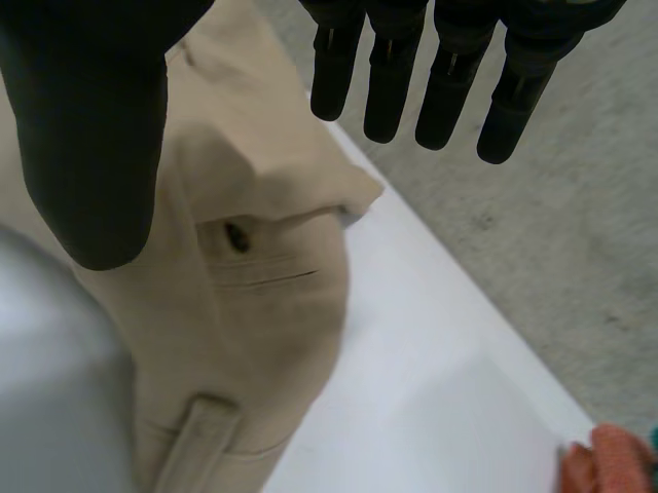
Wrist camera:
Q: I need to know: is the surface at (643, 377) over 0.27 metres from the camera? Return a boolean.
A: true
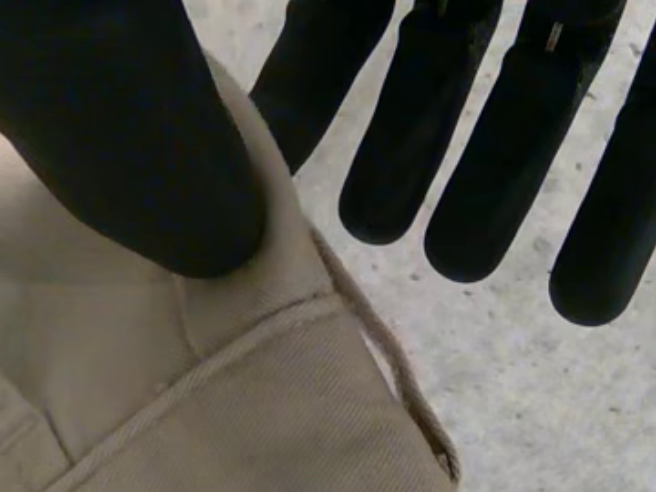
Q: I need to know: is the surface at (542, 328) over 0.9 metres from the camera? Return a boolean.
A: false
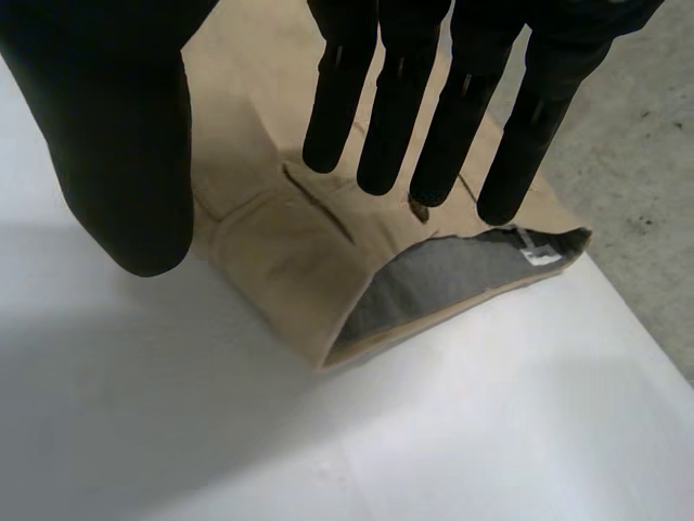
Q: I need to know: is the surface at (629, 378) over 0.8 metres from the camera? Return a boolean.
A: false
